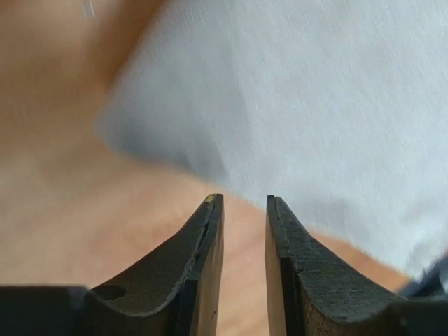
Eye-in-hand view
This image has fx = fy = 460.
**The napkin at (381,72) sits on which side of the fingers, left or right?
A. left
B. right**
B

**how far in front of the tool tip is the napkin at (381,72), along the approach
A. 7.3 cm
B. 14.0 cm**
A

